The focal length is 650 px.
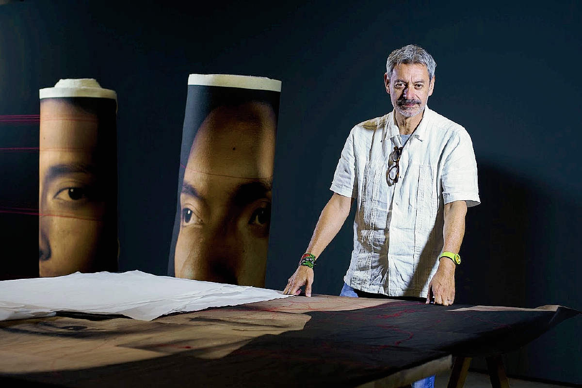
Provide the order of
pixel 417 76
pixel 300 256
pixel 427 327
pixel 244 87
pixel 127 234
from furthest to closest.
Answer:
pixel 127 234 > pixel 300 256 > pixel 244 87 > pixel 417 76 > pixel 427 327

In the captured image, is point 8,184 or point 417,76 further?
point 8,184

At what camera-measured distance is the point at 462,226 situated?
6.77ft

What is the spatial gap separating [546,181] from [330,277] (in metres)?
1.20

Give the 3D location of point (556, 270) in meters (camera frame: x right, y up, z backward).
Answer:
(1.21, -0.35, -2.95)

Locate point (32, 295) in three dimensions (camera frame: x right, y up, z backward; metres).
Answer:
(-0.71, -0.28, -1.78)

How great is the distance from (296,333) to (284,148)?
2.39m

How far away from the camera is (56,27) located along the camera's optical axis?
15.1ft

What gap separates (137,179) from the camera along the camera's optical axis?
4.23 metres

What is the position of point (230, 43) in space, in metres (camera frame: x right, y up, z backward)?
(-0.37, 0.90, -3.90)

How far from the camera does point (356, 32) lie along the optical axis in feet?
11.3

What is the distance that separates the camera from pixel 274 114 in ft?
9.36

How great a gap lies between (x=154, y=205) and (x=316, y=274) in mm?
1246

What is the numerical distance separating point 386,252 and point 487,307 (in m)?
0.48

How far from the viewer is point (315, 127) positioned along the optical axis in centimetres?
356

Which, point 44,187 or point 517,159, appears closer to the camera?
point 517,159

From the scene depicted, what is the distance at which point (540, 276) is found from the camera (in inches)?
117

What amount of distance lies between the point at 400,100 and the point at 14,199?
3.43 m

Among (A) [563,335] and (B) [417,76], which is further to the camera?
(A) [563,335]

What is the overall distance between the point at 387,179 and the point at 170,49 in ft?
7.71

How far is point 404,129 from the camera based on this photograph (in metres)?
2.29

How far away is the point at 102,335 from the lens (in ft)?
4.35

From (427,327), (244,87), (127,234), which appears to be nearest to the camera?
(427,327)
